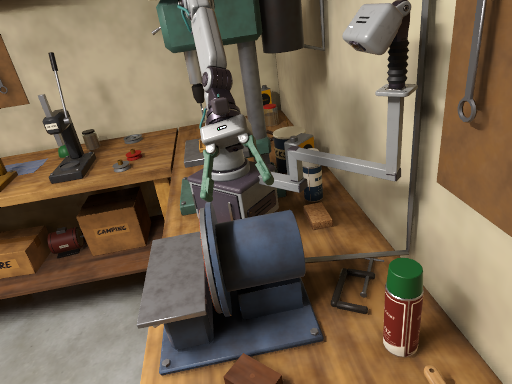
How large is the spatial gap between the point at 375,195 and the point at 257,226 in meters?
0.447

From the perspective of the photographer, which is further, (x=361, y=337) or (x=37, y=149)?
(x=37, y=149)

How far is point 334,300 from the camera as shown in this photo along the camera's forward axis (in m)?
0.835

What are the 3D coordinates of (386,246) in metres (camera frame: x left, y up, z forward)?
(-0.356, -0.149, 1.003)

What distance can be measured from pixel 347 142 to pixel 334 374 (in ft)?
2.417

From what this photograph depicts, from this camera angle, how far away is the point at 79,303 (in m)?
2.285

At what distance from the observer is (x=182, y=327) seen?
739 millimetres

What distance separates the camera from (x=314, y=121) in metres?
1.573

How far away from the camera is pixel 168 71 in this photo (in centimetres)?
212.8

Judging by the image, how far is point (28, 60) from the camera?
200.2cm

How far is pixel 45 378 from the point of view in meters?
1.828

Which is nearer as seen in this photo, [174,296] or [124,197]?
[174,296]

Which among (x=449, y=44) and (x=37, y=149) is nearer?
(x=449, y=44)

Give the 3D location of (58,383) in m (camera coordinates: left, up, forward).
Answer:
(0.962, -0.933, 1.792)

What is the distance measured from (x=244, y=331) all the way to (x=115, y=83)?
1.794m

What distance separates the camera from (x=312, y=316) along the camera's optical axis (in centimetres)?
80.5

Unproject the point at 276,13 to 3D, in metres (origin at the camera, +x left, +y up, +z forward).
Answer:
(-0.061, 0.533, 1.098)

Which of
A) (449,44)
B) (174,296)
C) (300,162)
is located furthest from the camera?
(300,162)

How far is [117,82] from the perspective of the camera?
2.115m

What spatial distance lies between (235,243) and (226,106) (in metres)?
0.287

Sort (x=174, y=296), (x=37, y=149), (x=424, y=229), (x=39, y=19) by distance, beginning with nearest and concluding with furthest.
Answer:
(x=174, y=296) → (x=424, y=229) → (x=39, y=19) → (x=37, y=149)

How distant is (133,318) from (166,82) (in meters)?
1.379

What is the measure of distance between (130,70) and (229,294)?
168.5 cm
